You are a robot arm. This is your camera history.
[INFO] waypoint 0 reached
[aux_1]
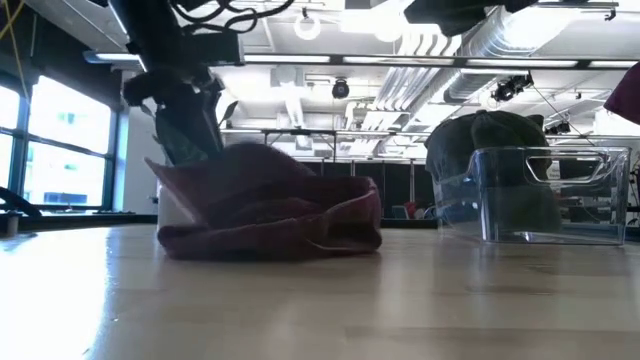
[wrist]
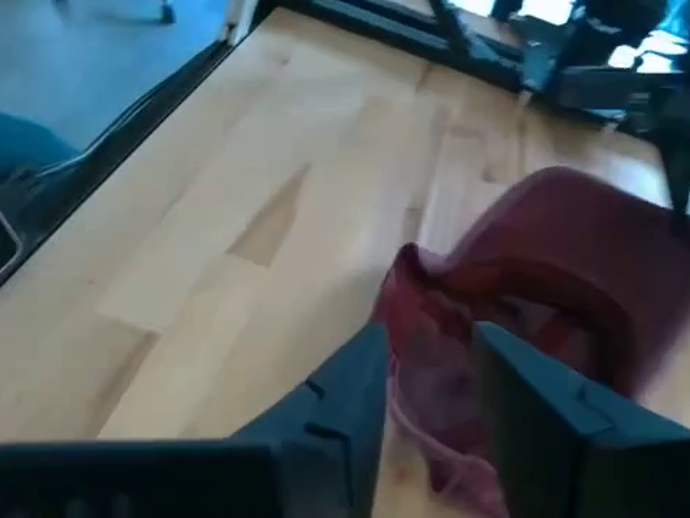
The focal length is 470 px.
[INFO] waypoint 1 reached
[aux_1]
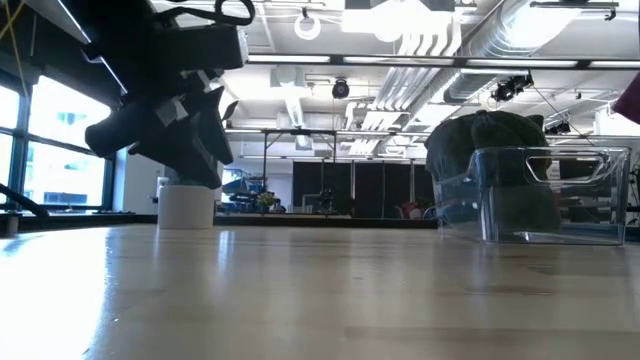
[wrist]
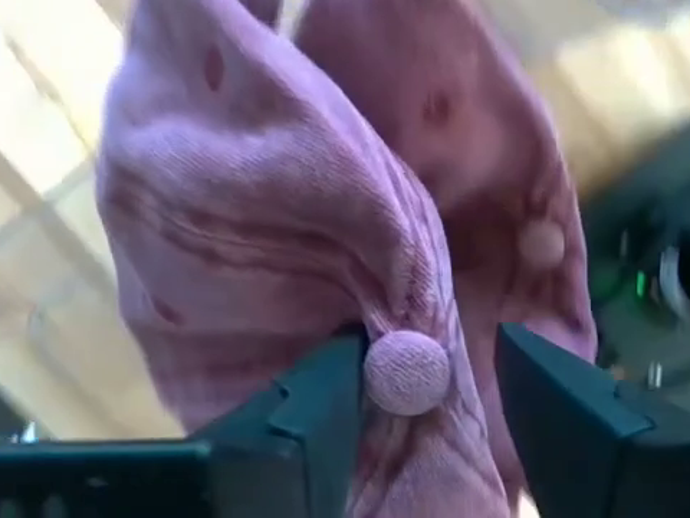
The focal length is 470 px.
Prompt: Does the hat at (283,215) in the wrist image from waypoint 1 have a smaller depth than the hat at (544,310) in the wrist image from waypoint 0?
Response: Yes

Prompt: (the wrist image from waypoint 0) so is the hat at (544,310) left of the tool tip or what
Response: No

